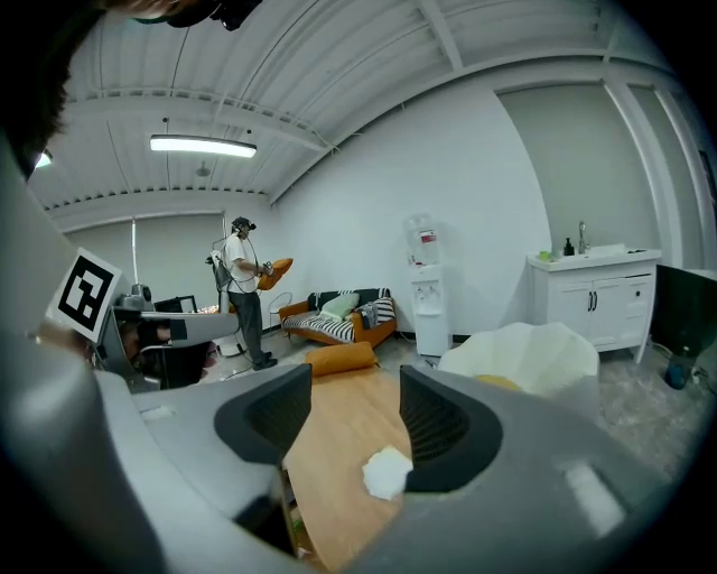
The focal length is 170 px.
Which of the surface at (476, 296) or the surface at (499, 238) is the shorter distance from the camera?
=> Of the surface at (476, 296) and the surface at (499, 238), the camera is closer to the surface at (499, 238).
Identify whichever of the surface at (375, 249) and the surface at (402, 363) lies farther from the camera.
=> Between the surface at (402, 363) and the surface at (375, 249), the one that lies farther from the camera is the surface at (375, 249).
does the surface at (511, 270) sit closer to the lens than the surface at (340, 181) does
=> yes
Length of the straight line joining the surface at (476, 296) and the surface at (511, 270)?
=> The estimated distance from the surface at (511, 270) to the surface at (476, 296) is 0.38 metres.
